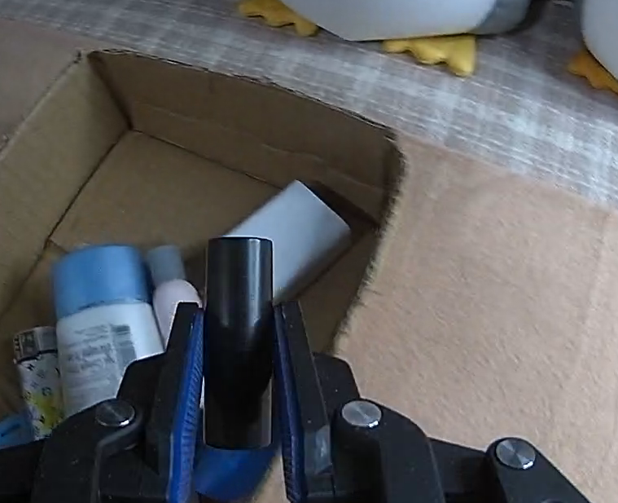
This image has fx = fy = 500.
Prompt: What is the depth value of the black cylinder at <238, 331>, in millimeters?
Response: 113

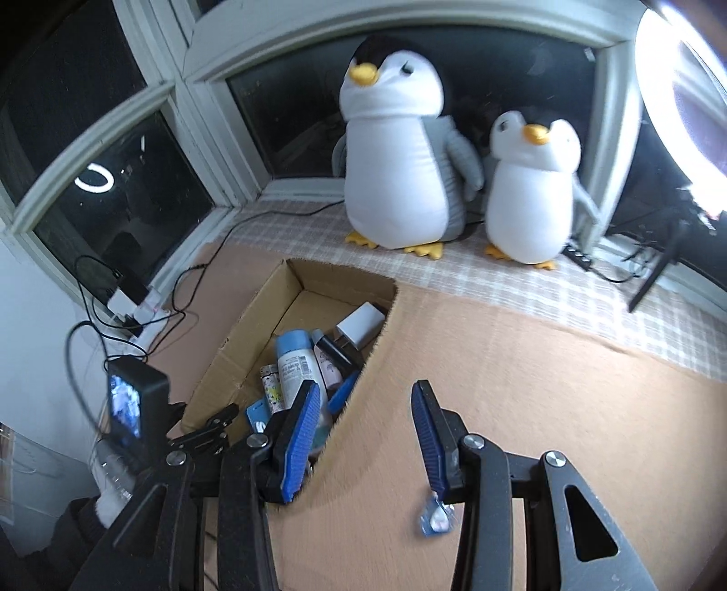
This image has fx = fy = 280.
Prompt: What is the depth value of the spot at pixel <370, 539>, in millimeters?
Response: 211

